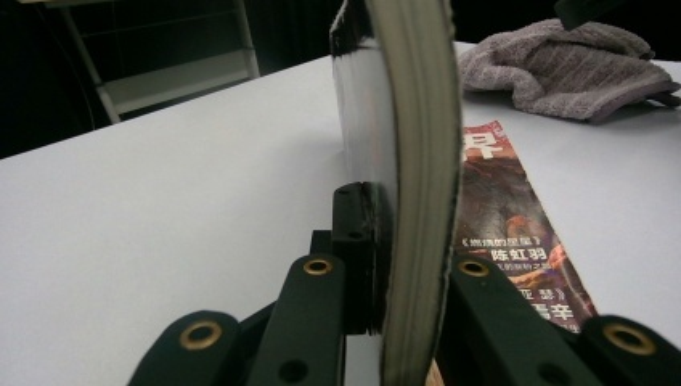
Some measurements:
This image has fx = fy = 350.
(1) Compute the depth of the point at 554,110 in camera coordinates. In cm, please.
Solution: 31.5 centimeters
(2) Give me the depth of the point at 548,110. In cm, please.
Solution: 31.9 centimeters
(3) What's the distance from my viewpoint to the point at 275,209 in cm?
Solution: 23.6 centimeters
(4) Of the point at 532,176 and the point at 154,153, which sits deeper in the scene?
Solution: the point at 154,153
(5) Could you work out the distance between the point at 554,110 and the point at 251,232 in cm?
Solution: 28.7 centimeters
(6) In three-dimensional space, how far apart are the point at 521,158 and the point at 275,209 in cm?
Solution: 19.0 centimeters
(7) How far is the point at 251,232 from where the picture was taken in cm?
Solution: 21.9 centimeters
